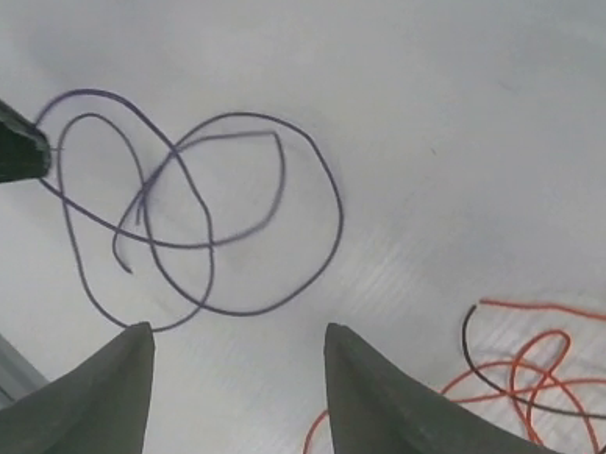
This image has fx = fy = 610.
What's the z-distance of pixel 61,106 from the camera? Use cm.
Roughly 34.4 centimeters from the viewpoint.
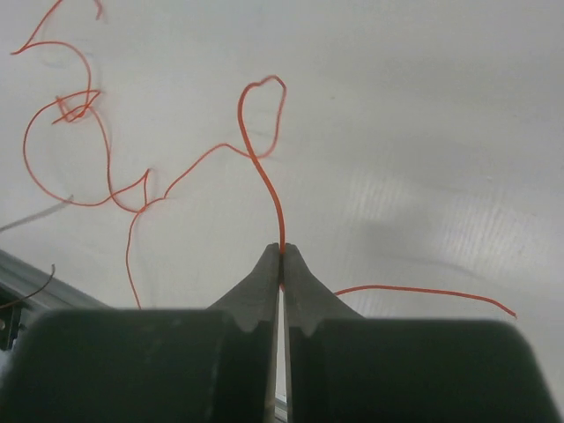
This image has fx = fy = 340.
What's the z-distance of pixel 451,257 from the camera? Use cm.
Roughly 24.8 centimeters from the viewpoint.
